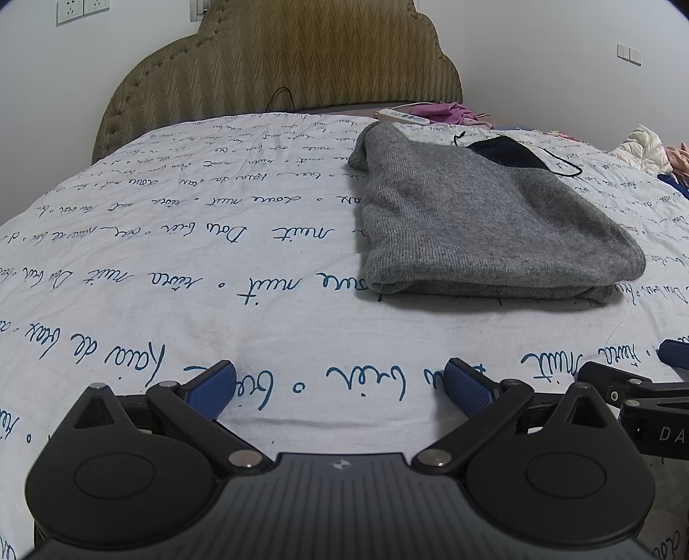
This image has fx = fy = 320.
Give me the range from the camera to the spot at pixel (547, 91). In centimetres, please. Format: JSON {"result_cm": 143.2}
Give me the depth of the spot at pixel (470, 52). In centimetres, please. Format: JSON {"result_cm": 165.5}
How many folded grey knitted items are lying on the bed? One
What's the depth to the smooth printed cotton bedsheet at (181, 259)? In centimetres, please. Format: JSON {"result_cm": 21.2}
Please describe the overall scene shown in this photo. The photo shows a bed in a room with pale walls, covered by a white sheet printed with blue handwriting-style script. A folded grey fabric item lies on the bed, with a black item with thin cords behind it and other fabrics toward the far side and right edge. A tufted headboard stands at the back, and black robotic gripper parts appear in the foreground.
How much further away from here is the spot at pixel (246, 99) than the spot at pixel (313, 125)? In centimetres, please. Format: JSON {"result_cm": 34.0}
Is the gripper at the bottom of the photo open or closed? The gripper is open, with a clear gap between its two fingers.
